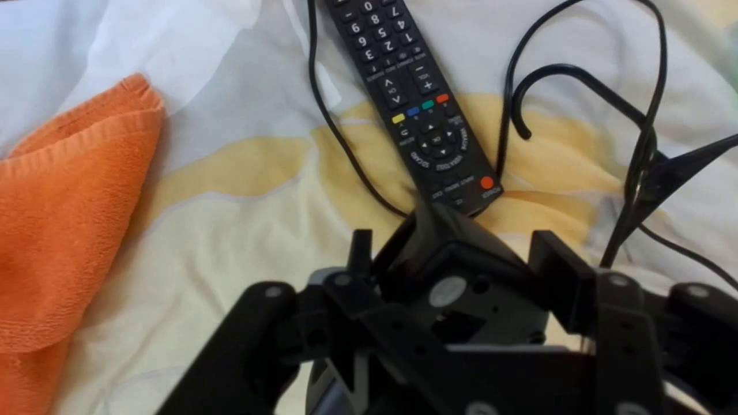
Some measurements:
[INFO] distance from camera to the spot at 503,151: 0.285 meters
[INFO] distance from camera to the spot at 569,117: 0.292 meters
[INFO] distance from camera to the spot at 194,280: 0.273 meters
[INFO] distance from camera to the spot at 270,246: 0.279 meters
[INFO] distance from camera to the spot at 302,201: 0.282 meters
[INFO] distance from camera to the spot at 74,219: 0.248 meters
